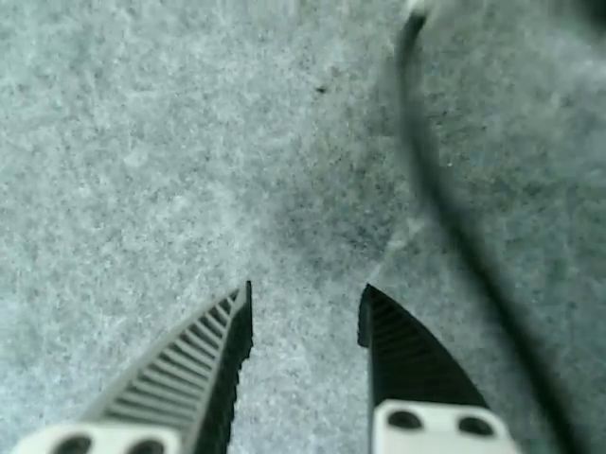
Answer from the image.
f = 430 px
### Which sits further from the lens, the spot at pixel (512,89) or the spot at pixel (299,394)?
the spot at pixel (299,394)

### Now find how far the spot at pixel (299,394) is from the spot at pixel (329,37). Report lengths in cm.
12 cm

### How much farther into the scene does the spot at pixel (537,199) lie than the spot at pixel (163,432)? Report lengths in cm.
6 cm

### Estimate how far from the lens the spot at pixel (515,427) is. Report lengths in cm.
14 cm

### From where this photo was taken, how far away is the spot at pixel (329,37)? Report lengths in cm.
14 cm

